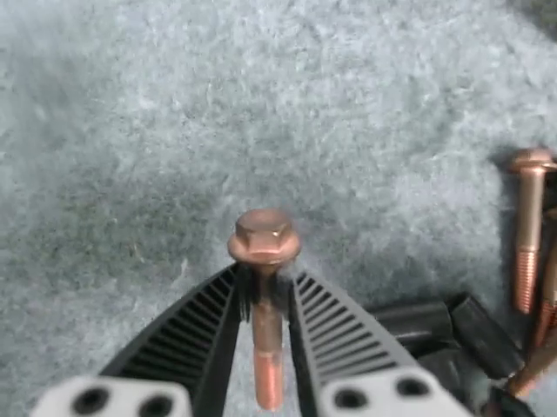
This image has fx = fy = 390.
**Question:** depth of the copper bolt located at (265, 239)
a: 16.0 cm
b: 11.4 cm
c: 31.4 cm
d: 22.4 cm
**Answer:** b

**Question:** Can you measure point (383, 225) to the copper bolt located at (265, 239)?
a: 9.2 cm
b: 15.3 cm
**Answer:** a

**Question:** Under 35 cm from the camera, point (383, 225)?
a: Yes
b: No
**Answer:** a

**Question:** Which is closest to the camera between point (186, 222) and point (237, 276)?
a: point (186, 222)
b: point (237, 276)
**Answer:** b

